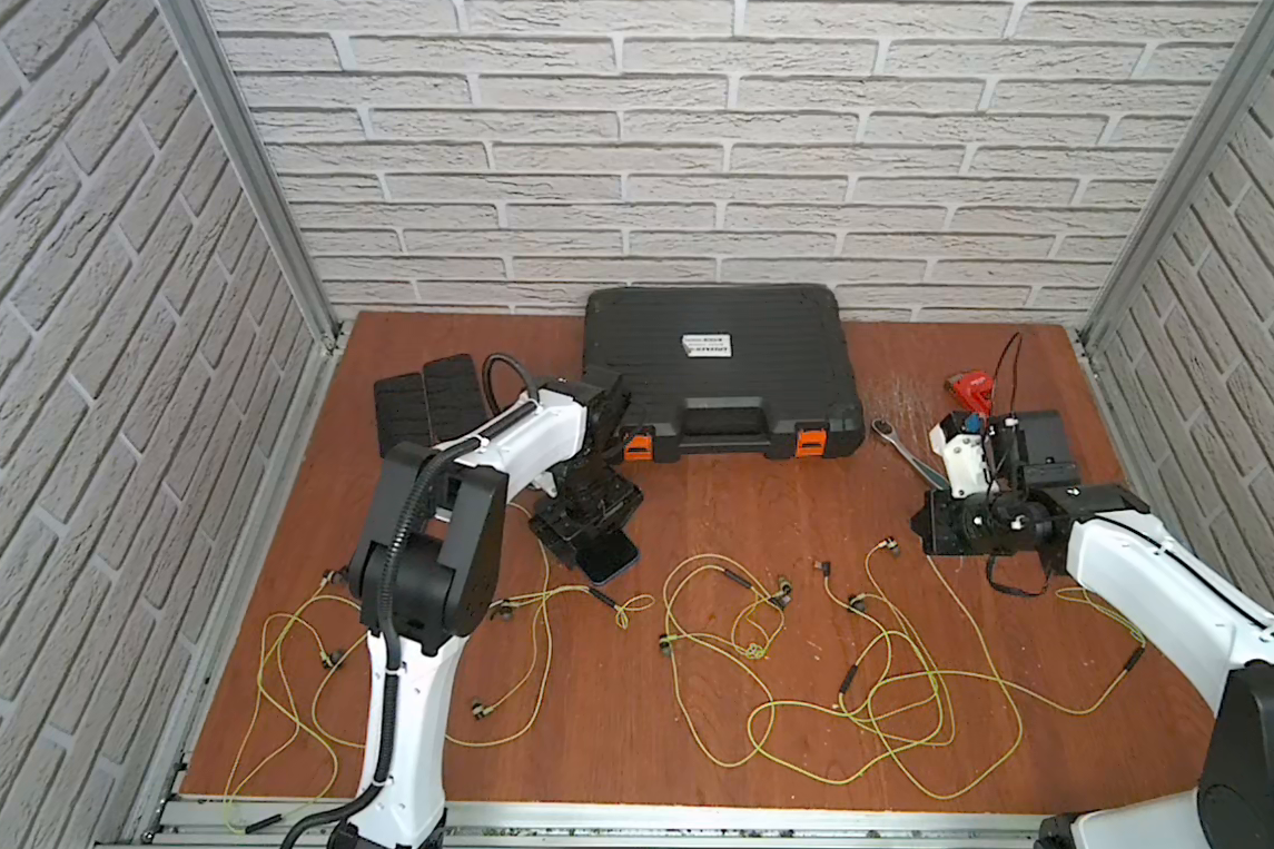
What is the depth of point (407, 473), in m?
0.59
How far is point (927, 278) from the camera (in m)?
1.20
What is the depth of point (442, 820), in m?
0.68
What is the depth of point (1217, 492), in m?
1.00
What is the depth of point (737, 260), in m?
1.18
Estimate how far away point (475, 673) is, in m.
0.90
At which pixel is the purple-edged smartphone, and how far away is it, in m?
(402, 418), 1.112 m
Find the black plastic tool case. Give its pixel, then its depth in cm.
(757, 361), 109.9 cm
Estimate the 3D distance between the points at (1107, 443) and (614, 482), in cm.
69.0
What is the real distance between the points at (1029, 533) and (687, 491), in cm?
47.8
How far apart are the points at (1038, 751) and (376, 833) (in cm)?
66.0
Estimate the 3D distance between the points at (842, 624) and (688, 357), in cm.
40.1
